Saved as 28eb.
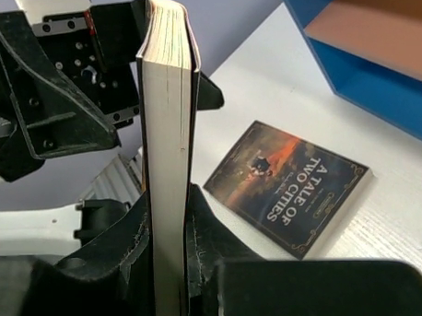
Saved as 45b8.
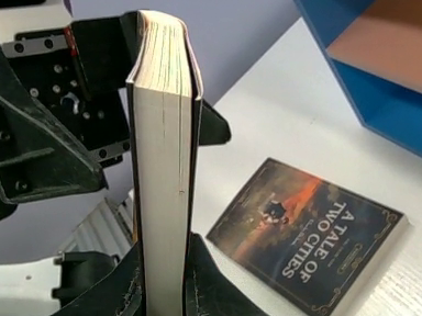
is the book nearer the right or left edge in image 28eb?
Right.
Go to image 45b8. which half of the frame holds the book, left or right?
Right.
